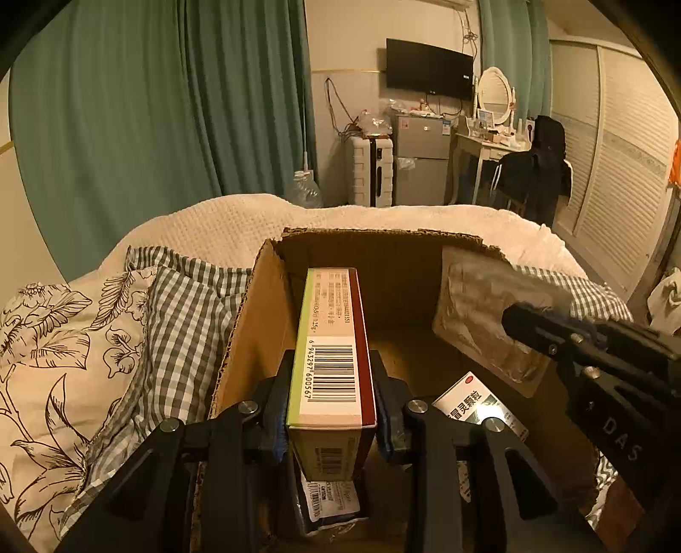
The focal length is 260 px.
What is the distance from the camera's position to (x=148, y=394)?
22.7cm

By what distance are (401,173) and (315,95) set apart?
877 mm

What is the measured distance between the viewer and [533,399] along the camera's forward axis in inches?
5.70

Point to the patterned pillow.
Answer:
(64, 340)

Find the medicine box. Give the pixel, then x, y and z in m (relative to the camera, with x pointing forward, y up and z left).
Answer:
(330,349), at (0.103, -0.023, 0.000)

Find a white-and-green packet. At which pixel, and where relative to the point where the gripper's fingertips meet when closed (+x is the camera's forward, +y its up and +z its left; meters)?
[477,404], offset (0.029, -0.049, -0.109)

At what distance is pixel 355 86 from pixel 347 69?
15.7 centimetres

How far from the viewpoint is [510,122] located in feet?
4.896

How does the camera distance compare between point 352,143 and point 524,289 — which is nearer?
point 524,289

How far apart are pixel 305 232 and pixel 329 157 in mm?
1895

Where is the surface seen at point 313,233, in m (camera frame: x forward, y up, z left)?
(0.249, 0.056, 0.016)

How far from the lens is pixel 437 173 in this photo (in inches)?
64.12

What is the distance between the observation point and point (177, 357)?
251 mm

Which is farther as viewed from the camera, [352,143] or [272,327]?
[352,143]

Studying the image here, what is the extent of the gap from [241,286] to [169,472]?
36.2 centimetres

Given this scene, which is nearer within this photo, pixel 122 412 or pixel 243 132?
pixel 122 412

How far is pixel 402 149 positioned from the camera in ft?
4.876

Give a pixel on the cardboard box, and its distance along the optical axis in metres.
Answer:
(256, 315), 0.196 metres

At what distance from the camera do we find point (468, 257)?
5.82 inches

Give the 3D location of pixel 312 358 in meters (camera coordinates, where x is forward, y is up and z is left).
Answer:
(0.098, -0.026, 0.007)

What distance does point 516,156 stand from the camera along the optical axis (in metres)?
1.153
